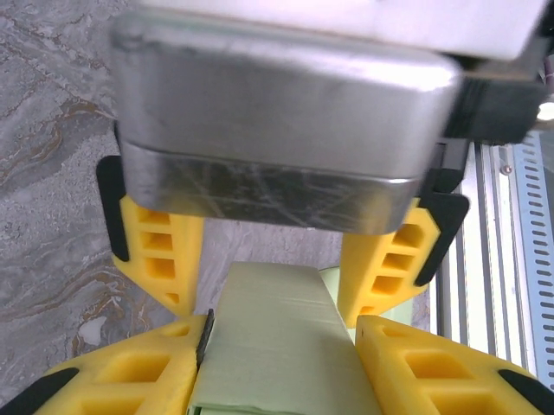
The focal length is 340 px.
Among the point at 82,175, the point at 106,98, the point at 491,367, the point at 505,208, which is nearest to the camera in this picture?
the point at 491,367

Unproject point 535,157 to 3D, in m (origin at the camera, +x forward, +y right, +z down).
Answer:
(0.399, 0.302, -0.060)

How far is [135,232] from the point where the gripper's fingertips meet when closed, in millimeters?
61

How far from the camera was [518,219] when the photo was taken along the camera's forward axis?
369mm

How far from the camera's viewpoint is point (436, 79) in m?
0.04

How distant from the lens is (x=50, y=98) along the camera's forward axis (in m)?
0.31

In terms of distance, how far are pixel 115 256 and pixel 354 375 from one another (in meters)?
0.09

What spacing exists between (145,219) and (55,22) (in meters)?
0.34

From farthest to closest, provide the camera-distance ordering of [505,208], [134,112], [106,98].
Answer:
[505,208] > [106,98] > [134,112]

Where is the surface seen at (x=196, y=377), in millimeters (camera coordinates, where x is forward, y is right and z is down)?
(68, -17, 34)

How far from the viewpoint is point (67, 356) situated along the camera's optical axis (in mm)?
256

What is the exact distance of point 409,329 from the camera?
7.9cm

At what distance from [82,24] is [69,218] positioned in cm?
20.2

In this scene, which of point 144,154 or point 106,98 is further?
point 106,98

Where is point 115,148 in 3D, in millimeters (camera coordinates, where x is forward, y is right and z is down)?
(309, -151, -55)

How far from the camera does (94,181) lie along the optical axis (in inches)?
11.68

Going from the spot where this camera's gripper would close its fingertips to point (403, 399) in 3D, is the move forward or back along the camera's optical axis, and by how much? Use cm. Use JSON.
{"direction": "back", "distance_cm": 3.9}

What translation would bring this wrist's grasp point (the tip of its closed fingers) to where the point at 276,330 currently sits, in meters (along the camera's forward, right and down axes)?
(0.001, -0.003, -0.001)

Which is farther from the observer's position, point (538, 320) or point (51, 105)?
point (538, 320)

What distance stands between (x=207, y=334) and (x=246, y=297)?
0.04 m

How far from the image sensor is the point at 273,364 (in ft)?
0.25

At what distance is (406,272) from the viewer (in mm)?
124

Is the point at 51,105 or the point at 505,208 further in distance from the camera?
the point at 505,208

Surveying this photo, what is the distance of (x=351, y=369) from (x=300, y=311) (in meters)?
0.03

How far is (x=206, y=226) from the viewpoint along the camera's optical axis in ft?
1.00

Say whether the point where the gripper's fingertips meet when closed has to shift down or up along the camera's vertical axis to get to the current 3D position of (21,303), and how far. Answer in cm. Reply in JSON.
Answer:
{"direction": "down", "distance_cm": 3.9}

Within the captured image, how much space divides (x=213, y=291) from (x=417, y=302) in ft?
0.62
